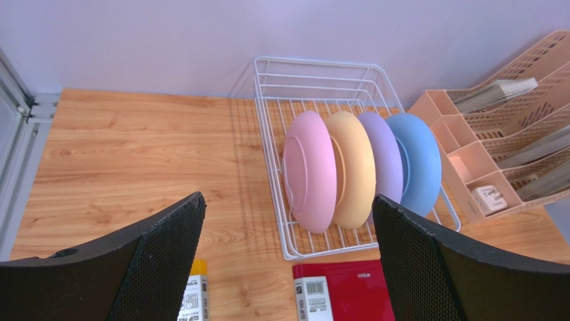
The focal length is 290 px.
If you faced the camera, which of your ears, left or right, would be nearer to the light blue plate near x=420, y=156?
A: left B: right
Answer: A
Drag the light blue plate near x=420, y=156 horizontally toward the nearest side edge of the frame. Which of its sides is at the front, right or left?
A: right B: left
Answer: A
